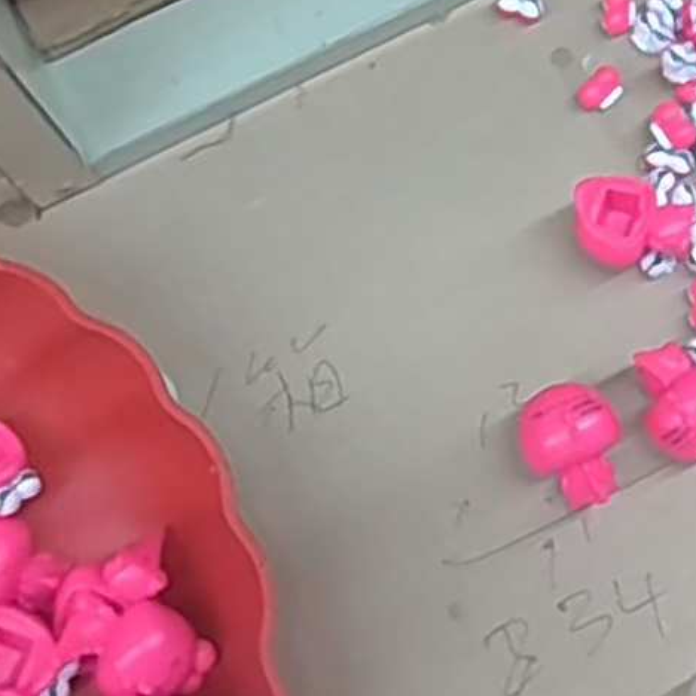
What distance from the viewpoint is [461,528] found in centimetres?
31.0

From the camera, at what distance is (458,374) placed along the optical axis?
321 mm

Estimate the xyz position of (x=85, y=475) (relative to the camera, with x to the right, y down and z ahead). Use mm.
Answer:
(-71, 34, 319)

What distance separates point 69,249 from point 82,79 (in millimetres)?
51

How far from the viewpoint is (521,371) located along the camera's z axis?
318 millimetres

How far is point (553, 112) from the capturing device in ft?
1.113

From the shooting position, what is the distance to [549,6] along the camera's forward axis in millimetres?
347

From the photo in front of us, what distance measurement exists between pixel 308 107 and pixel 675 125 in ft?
0.369

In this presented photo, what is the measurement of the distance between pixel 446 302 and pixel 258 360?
5.7 cm

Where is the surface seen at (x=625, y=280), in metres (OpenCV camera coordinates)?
(0.080, -0.019, 0.321)

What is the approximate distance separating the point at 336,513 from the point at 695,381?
0.340 ft

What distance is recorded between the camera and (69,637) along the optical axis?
0.929 ft

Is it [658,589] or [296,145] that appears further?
[296,145]

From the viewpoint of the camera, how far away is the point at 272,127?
1.147 feet

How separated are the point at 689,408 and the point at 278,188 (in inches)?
5.44

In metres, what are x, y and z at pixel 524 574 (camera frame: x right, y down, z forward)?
(0.047, 0.060, 0.305)

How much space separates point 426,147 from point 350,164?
0.078ft

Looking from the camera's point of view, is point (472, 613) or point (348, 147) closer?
point (472, 613)

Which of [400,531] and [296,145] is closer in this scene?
[400,531]

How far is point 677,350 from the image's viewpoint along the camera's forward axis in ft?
1.001

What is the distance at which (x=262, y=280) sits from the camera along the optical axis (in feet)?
1.105
